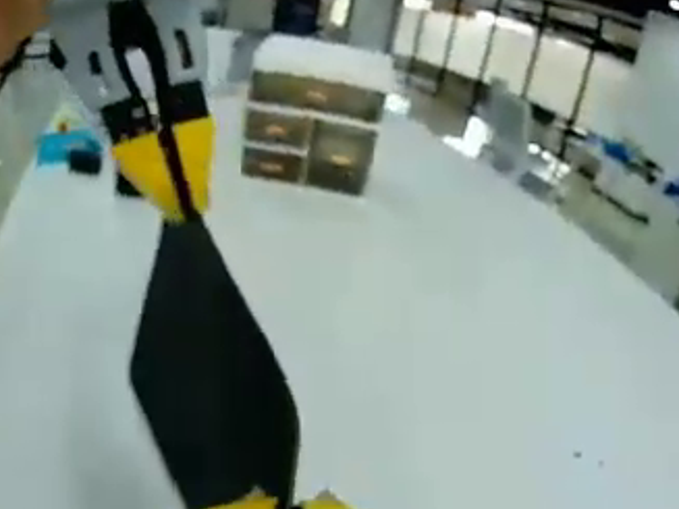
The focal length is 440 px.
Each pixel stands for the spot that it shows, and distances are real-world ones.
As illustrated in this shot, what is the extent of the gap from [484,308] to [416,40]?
6693 mm

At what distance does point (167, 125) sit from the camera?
0.641ft

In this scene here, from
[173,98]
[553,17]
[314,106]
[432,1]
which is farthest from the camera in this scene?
[432,1]

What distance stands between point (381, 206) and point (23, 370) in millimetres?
619

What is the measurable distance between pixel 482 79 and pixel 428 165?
527.5cm

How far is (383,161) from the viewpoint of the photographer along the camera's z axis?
102.9 centimetres

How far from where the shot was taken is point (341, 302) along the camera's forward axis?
20.40 inches

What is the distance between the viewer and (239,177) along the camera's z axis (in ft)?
2.538

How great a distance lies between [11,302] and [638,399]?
0.786 metres

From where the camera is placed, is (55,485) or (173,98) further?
(55,485)

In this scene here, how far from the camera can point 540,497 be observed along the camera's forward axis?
325 millimetres

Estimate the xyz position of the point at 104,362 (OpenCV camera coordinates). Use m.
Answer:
(-0.219, 0.098, 0.361)

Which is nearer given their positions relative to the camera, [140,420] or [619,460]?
[140,420]

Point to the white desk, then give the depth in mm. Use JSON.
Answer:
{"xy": [515, 468], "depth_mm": 351}

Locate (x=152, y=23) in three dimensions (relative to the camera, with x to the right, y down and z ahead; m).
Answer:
(-0.093, -0.123, 0.191)

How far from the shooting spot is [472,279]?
63.2 centimetres

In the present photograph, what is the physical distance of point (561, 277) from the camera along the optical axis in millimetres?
713

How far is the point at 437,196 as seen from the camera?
0.894 meters
